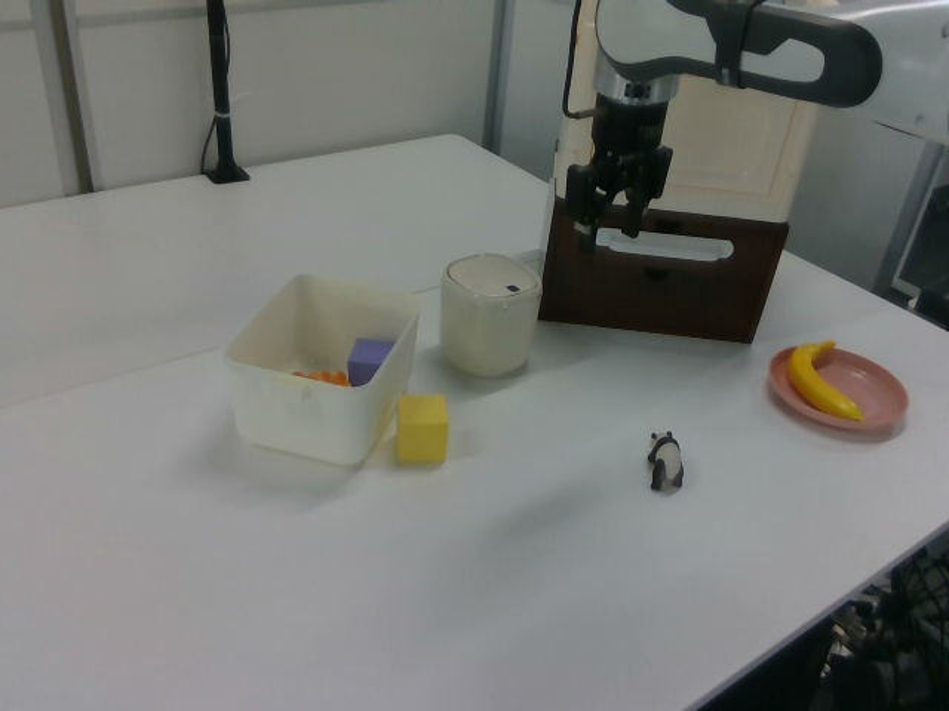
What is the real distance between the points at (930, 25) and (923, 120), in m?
0.064
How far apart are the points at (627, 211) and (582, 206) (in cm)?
10.8
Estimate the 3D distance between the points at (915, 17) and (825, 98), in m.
0.076
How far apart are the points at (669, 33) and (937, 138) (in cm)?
21.8
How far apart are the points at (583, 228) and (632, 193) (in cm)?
8.3
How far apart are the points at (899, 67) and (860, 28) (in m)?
0.038
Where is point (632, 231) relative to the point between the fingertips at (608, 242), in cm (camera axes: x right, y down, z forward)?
2.9, -1.3, 1.1
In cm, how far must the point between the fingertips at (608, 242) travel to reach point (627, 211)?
4.4
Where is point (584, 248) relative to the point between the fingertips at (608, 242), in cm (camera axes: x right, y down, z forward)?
-3.1, 1.1, -3.4
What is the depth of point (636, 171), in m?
0.976
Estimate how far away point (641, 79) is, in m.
0.777
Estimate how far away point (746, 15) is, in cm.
68.1
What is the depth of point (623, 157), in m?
0.960
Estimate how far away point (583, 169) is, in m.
0.942
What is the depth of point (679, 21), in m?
0.719
